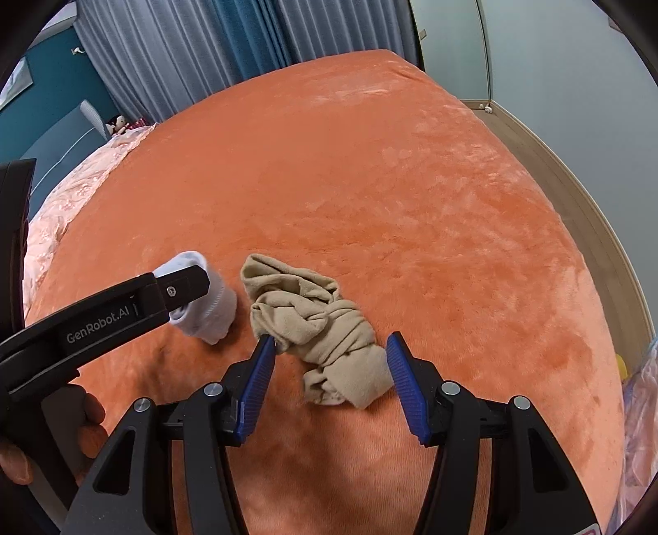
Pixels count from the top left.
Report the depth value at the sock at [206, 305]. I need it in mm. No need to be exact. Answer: 154
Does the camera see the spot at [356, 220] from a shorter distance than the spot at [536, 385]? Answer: no
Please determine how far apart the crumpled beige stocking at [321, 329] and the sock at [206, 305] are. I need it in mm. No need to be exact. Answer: 86
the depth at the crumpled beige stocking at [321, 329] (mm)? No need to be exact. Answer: 119
